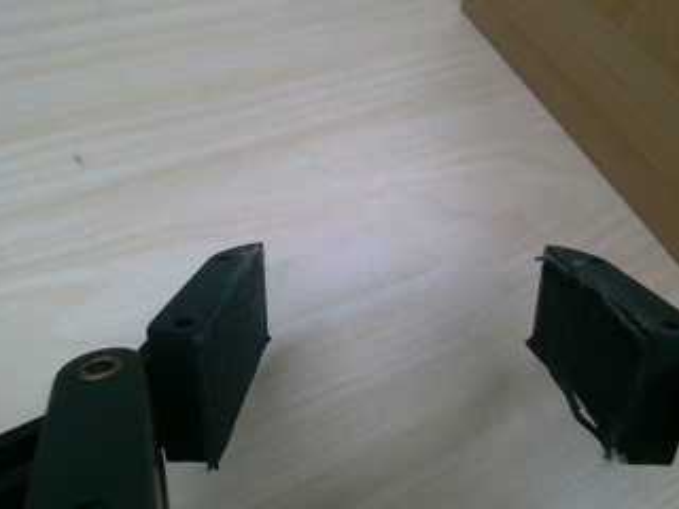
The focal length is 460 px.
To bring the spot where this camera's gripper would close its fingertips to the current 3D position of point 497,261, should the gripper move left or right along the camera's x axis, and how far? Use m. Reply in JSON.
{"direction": "right", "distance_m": 0.028}

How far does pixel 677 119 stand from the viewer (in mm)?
111

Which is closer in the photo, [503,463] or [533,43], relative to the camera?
[503,463]

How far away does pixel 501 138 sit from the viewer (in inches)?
5.81

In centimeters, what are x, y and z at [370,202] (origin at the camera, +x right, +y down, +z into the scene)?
(0.9, -1.5, 13.5)

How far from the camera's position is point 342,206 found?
13.4 cm

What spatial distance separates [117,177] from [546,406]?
0.132 metres

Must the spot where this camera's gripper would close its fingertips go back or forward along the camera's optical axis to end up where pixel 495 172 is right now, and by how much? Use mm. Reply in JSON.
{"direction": "forward", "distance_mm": 28}

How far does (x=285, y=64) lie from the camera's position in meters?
0.164

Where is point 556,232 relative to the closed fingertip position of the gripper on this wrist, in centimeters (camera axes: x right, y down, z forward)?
(4.7, -1.4, 1.7)

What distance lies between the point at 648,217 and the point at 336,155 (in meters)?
0.094

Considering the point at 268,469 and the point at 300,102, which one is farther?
the point at 300,102

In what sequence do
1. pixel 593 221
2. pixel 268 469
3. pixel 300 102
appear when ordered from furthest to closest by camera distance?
1. pixel 300 102
2. pixel 593 221
3. pixel 268 469

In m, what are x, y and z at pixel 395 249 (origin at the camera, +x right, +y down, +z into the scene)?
(0.016, -0.001, 0.127)

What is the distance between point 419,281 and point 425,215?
21mm

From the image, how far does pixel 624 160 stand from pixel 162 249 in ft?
0.441

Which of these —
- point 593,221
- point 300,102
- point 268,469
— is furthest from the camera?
point 300,102

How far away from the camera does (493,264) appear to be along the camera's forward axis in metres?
0.125

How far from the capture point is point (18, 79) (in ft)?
0.518

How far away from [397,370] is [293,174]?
65 millimetres

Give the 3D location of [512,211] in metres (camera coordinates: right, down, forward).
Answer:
(0.051, -0.013, 0.134)

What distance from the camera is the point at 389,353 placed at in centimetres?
11.3

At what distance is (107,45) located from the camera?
16.7cm

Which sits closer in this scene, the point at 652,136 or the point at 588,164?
the point at 652,136

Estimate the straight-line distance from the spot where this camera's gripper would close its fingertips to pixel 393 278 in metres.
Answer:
0.010

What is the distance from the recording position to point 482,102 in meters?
0.156

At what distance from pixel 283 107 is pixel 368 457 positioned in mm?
110
